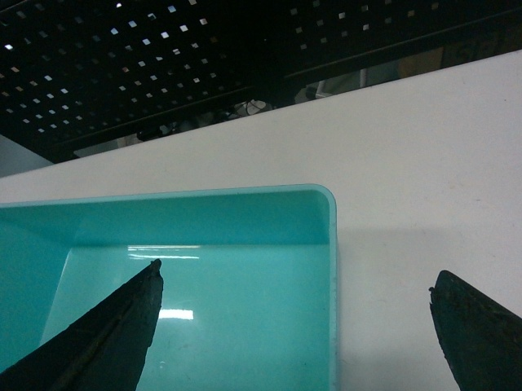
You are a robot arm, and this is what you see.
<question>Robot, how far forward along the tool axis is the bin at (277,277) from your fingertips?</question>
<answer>Looks like 0.132 m.</answer>
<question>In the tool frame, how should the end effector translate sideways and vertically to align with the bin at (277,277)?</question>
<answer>It's 0.002 m left and 0.125 m down.</answer>
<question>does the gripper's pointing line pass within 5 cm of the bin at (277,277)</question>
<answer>Nope.</answer>
